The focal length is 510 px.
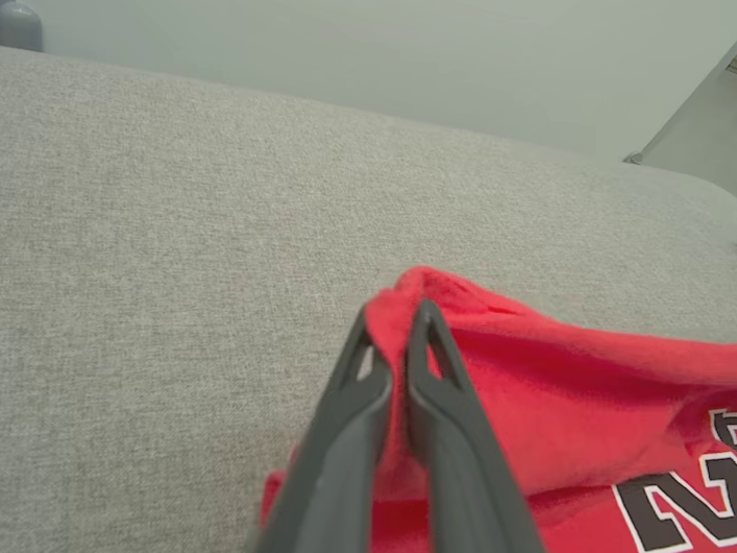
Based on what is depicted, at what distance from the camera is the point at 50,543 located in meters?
0.126

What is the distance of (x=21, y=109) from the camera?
23.0 centimetres

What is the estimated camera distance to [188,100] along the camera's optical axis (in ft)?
0.939

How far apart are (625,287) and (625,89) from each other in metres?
0.585

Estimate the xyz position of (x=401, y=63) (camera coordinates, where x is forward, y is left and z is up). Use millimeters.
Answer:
(638, -42, 267)

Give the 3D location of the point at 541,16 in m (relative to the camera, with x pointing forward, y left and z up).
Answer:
(0.631, -0.217, 0.326)

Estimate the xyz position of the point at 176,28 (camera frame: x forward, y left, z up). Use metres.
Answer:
(0.545, 0.204, 0.264)

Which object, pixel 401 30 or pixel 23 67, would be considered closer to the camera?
pixel 23 67

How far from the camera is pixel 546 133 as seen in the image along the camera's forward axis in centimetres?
78.8

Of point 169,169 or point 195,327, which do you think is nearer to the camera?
point 195,327

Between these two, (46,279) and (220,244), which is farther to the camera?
(220,244)

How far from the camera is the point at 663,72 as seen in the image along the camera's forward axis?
0.743m

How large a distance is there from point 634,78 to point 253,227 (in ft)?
2.418

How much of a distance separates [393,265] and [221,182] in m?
0.089

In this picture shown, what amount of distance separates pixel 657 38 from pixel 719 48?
123 millimetres

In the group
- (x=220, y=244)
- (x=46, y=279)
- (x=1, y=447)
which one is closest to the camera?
(x=1, y=447)

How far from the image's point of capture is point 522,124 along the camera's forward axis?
76.2 centimetres

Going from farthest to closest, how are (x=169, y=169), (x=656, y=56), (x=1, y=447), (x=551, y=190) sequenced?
(x=656, y=56)
(x=551, y=190)
(x=169, y=169)
(x=1, y=447)

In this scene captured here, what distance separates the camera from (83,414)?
14.8cm

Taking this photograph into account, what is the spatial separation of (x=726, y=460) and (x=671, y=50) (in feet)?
2.283

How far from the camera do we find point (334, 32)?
59.0 cm

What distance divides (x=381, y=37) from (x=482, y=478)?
625 millimetres

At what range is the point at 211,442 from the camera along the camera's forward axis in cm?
15.5
